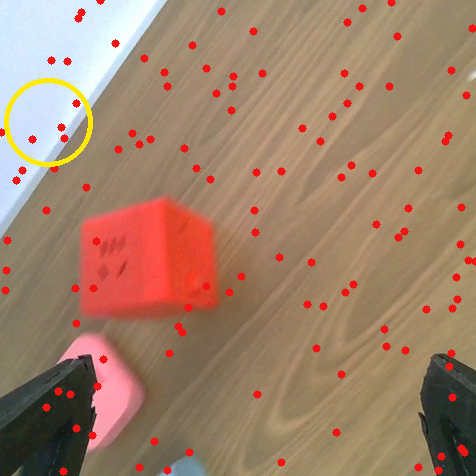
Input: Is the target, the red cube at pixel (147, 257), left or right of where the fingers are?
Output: Left.
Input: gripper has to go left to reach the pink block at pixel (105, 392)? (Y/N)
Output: Y.
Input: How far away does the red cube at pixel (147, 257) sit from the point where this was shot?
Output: 20.6 cm.
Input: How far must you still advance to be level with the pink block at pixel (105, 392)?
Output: 11.2 cm.
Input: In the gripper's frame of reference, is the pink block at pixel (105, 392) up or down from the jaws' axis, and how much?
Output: Down by 12.3 cm.
